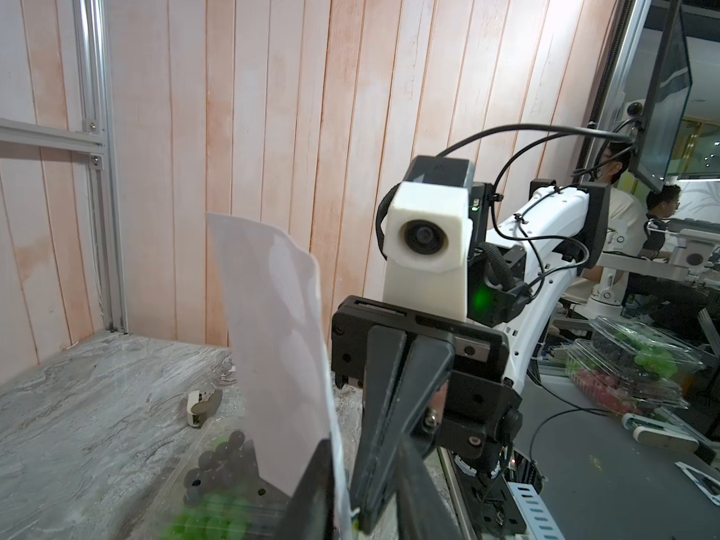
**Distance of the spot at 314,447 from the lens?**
I'd estimate 0.106 meters.

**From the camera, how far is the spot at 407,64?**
The camera is 0.628 meters from the spot at 407,64.

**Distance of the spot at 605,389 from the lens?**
0.627 meters or so.

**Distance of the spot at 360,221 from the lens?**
Estimated at 0.693 meters.

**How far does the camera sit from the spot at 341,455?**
Its depth is about 0.084 meters.

